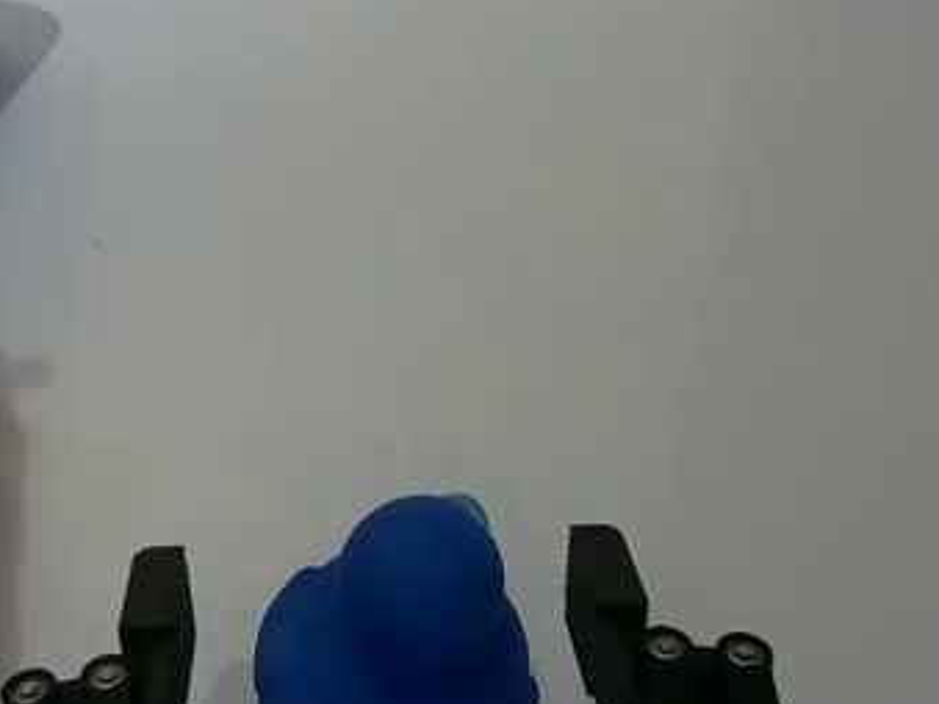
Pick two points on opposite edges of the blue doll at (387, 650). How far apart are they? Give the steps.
Physical size ≈ 4.4 cm
Edges: (252, 661), (528, 640)
Size in the image = √((528 − 252)² + (661 − 640)²) = 277 px
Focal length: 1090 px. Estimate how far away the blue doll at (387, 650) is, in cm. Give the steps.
Depth = focal length × physical size ÷ size in the image = 1090 × 4.4 ÷ 277 = 17.3 cm
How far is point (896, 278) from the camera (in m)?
0.252
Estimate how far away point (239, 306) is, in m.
0.255
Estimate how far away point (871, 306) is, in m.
0.248
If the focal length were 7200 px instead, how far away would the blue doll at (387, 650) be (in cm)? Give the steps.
Depth = focal length × physical size ÷ size in the image = 7200 × 4.4 ÷ 277 = 114.4 cm
